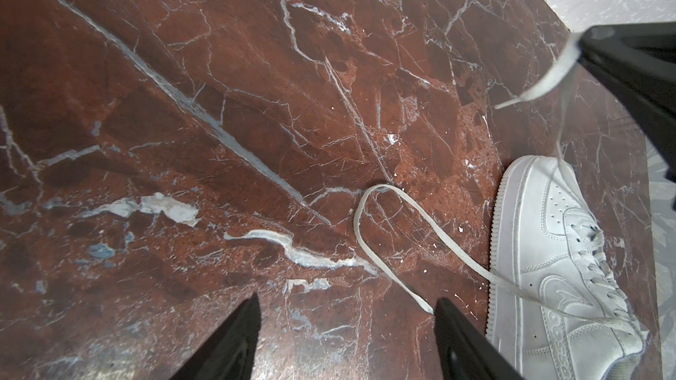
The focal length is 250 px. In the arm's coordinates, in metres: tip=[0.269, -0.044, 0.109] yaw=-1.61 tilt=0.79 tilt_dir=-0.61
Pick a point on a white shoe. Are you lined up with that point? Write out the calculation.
White shoe: at (571, 355)
Spot straight below the gripper: (274, 267)
Gap right in the picture ~ 0.235 m
Gap up in the picture ~ -0.076 m
Picture right, in the arm's axes = (cos(yaw), sin(yaw)) = (cos(-1.61), sin(-1.61)) = (-0.039, -0.999)
Picture up, in the arm's axes = (-sin(yaw), cos(yaw)) = (0.999, -0.039)
Move = gap right * picture right + gap up * picture up = 0.235 * (-0.039, -0.999) + (-0.076) * (0.999, -0.039) = (-0.085, -0.232) m
Goal = tip + move = (0.269, -0.044) + (-0.085, -0.232) = (0.184, -0.276) m
Distance to move = sqrt((-0.085)**2 + (-0.232)**2) = 0.247 m
Lined up (within 0.02 m)? 0.247 >= 0.02, so no
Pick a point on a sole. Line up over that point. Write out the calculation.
Sole: at (504, 331)
Spot straight below the gripper: (274, 267)
Gap right in the picture ~ 0.231 m
Gap up in the picture ~ -0.076 m
Picture right, in the arm's axes = (cos(yaw), sin(yaw)) = (cos(-1.61), sin(-1.61)) = (-0.039, -0.999)
Picture up, in the arm's axes = (-sin(yaw), cos(yaw)) = (0.999, -0.039)
Move = gap right * picture right + gap up * picture up = 0.231 * (-0.039, -0.999) + (-0.076) * (0.999, -0.039) = (-0.085, -0.228) m
Goal = tip + move = (0.269, -0.044) + (-0.085, -0.228) = (0.184, -0.272) m
Distance to move = sqrt((-0.085)**2 + (-0.228)**2) = 0.243 m
Lined up to begin with (within 0.02 m)? 0.243 >= 0.02, so no
